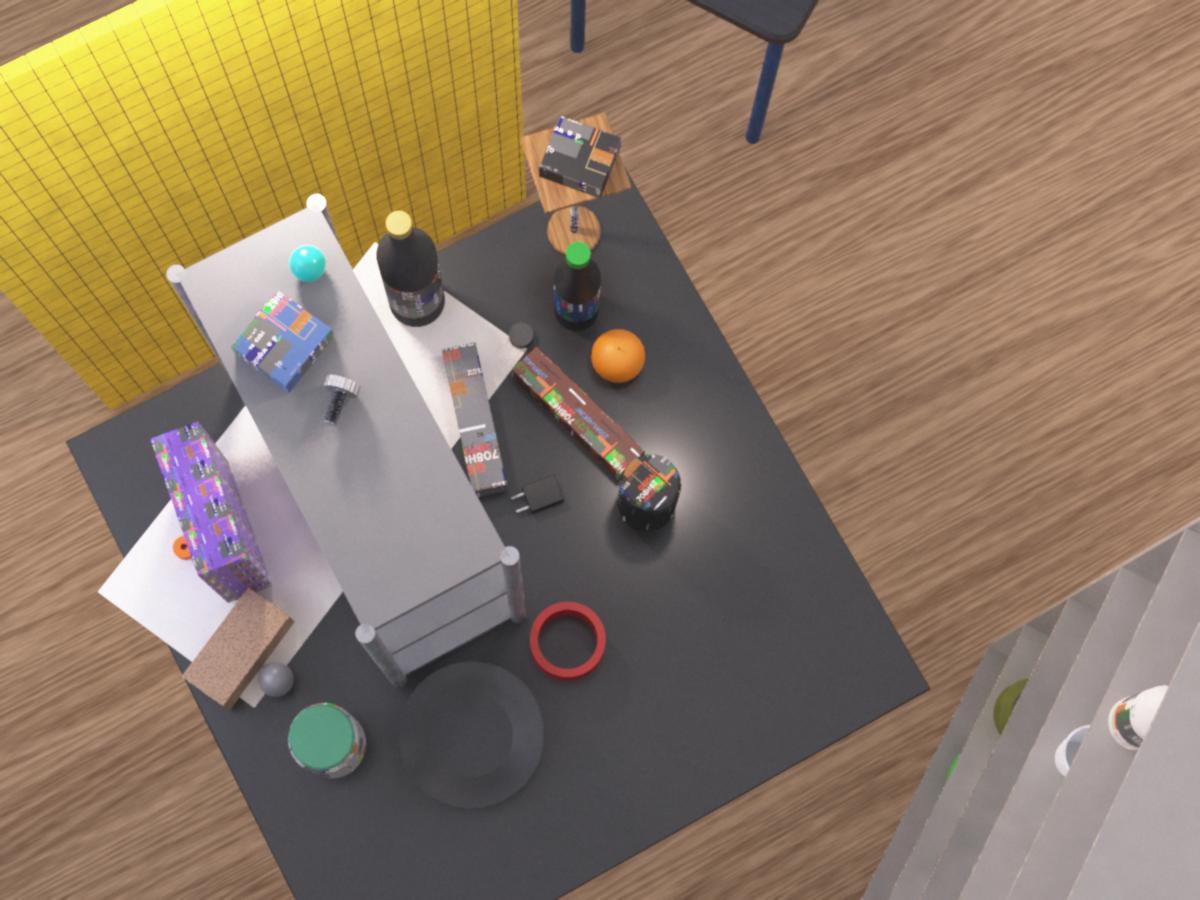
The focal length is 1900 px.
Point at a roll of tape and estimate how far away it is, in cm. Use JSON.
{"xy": [576, 612], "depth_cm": 244.1}
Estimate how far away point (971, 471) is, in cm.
347.0
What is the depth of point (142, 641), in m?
3.367
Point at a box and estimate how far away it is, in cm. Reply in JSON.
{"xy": [474, 419], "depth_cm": 249.0}
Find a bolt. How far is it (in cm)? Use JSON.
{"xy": [338, 396], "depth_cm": 205.6}
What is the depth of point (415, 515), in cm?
205.4
